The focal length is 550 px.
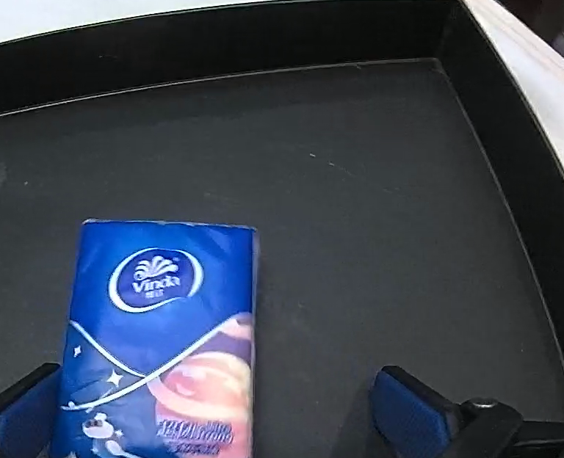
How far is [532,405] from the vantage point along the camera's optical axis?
139 millimetres

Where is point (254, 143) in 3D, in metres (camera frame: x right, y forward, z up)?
(-0.009, 0.177, 0.028)

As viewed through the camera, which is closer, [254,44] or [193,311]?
[193,311]

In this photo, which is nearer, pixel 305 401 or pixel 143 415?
pixel 143 415

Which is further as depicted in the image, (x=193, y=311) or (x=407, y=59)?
(x=407, y=59)

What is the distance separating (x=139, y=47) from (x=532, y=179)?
0.447 feet

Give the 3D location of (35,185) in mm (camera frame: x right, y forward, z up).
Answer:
(-79, 164, 14)

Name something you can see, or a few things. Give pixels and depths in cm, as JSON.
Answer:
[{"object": "tissue pack", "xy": [157, 354], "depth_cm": 11.1}, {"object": "black tray", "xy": [535, 167], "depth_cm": 15.8}]

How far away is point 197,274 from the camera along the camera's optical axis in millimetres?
121

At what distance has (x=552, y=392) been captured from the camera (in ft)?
0.465

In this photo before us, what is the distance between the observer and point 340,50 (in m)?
0.196

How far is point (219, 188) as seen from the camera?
0.549ft

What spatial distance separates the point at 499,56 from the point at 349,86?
5.5cm

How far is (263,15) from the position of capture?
17.9 centimetres

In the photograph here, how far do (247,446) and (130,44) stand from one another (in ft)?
0.443

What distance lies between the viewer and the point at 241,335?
0.117 metres

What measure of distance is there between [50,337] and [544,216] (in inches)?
5.90

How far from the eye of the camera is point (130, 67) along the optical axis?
0.593 feet
